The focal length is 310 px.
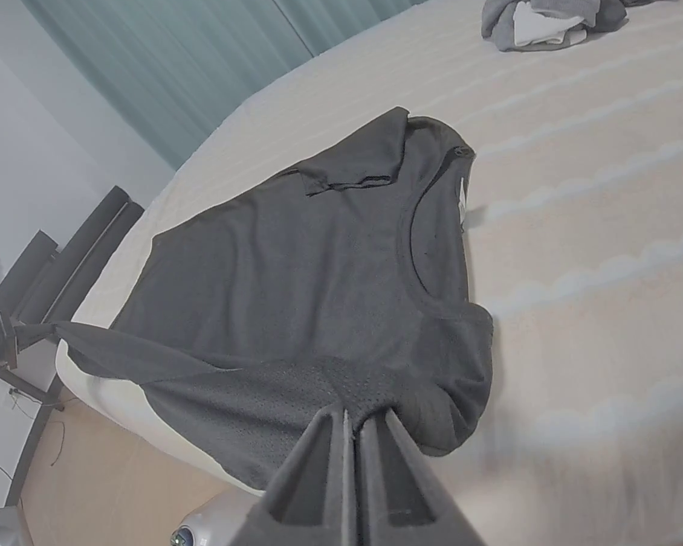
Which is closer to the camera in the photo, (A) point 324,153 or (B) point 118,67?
(A) point 324,153

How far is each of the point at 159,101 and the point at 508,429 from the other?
2.644 meters

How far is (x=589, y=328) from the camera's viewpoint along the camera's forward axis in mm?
140

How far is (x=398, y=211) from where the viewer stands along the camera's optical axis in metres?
0.277

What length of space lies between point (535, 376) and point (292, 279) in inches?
8.69

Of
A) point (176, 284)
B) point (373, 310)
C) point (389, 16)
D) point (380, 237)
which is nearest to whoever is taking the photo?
point (373, 310)

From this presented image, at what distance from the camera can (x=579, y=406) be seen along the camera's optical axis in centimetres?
12.4

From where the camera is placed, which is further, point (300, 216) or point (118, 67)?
point (118, 67)

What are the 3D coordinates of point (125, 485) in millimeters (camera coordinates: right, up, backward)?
(-774, -785, -882)

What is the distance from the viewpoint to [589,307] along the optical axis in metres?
0.145

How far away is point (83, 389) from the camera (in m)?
0.488

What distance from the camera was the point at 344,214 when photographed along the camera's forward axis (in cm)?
31.7

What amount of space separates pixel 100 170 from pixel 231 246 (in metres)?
2.404

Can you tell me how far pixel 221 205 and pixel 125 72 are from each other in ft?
7.278

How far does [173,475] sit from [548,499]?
3.463 feet

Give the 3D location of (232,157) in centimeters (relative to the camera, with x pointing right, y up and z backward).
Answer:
(-28.1, 29.2, -74.4)

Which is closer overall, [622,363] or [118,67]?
[622,363]

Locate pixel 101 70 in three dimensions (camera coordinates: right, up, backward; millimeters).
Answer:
(-1819, 1469, -1697)

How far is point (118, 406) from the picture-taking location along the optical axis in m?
0.378

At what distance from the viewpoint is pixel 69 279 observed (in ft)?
5.611

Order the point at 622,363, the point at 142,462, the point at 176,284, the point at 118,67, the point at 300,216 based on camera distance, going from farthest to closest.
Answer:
the point at 118,67, the point at 142,462, the point at 176,284, the point at 300,216, the point at 622,363

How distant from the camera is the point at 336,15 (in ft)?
4.235

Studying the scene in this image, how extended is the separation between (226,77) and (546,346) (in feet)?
7.157
